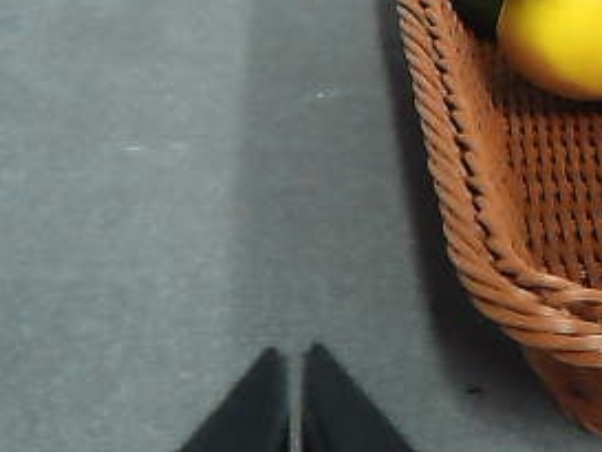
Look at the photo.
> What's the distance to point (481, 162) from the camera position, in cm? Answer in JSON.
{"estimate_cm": 25.5}
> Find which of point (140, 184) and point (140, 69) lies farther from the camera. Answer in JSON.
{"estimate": "point (140, 69)"}
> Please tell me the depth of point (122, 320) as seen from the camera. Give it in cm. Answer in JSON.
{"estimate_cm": 30.2}
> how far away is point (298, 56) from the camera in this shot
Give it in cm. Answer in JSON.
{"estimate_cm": 43.1}
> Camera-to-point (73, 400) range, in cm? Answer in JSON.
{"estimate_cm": 27.8}
